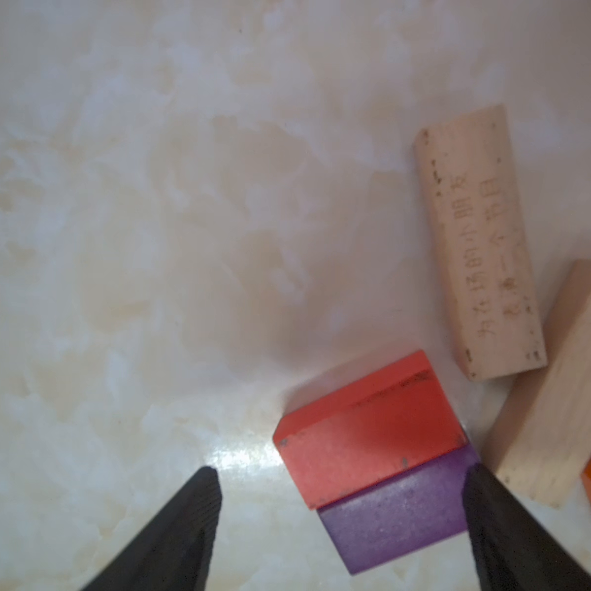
Forward distance along the gripper's pointing direction, fingertips to the red block located at x=363, y=425? Roughly is fine.

The remaining forward travel before the fingers are even with the red block located at x=363, y=425 is 2 cm.

Relative to my fingertips, how far to the side is the red block located at x=363, y=425? Roughly is fine.

The left-right offset of the red block located at x=363, y=425 with respect to the end effector is 1 cm to the right.

